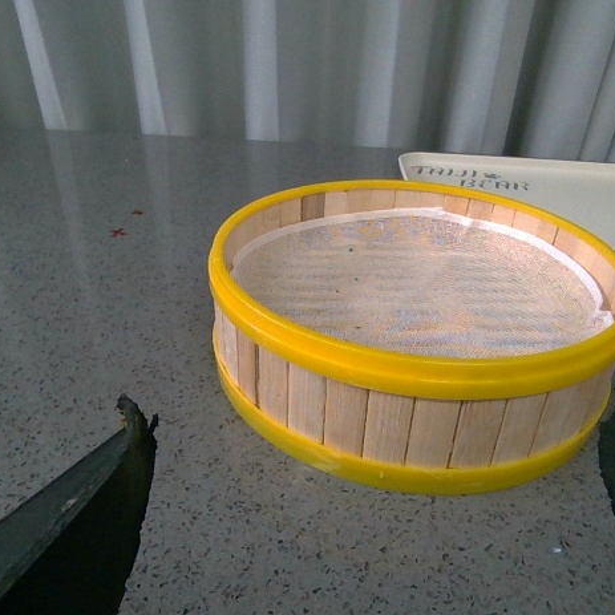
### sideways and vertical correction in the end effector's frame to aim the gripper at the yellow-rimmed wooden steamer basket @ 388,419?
Right: 16 mm, down: 65 mm.

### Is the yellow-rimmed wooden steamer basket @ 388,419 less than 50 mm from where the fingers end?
Nope.

